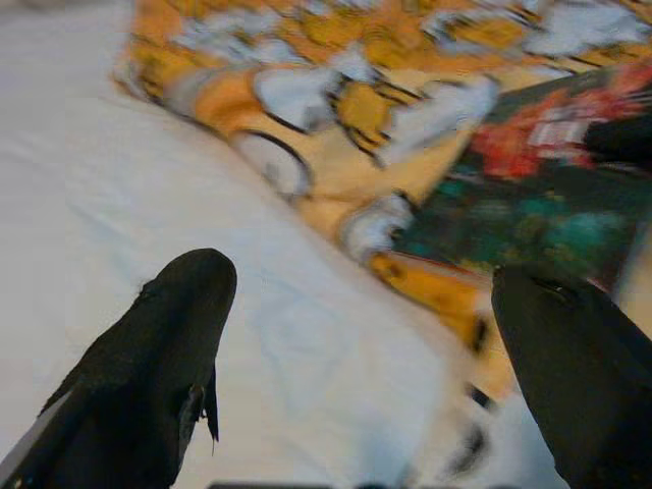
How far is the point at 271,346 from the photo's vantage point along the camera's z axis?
259 mm

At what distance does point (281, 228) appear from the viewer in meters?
0.332

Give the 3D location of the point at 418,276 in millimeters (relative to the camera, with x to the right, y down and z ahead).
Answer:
(55, 20, 257)

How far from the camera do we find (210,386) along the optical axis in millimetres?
91

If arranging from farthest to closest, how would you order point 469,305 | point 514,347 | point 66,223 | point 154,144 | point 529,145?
point 154,144
point 66,223
point 529,145
point 469,305
point 514,347

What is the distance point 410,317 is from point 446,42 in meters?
0.421

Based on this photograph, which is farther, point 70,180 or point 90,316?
point 70,180

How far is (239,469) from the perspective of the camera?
212 mm

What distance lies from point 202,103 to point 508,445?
0.388 metres

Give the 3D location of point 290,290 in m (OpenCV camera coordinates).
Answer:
(-0.026, 0.032, 0.288)

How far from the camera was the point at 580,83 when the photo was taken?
290 mm

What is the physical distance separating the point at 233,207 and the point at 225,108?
0.349ft

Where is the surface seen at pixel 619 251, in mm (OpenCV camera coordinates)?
(148, 3, 209)

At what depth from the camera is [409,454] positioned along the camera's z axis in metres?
0.207

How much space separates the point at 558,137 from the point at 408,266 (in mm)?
134

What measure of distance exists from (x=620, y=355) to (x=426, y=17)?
64.6cm

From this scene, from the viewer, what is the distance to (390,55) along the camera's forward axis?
514 millimetres

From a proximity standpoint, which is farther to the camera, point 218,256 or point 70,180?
point 70,180

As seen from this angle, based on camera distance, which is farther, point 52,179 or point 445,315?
point 52,179

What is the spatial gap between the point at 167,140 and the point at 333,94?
19.3cm

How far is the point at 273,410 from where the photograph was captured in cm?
23.2

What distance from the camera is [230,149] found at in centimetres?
41.9

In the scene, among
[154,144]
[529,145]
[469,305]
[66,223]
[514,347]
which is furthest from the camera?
[154,144]
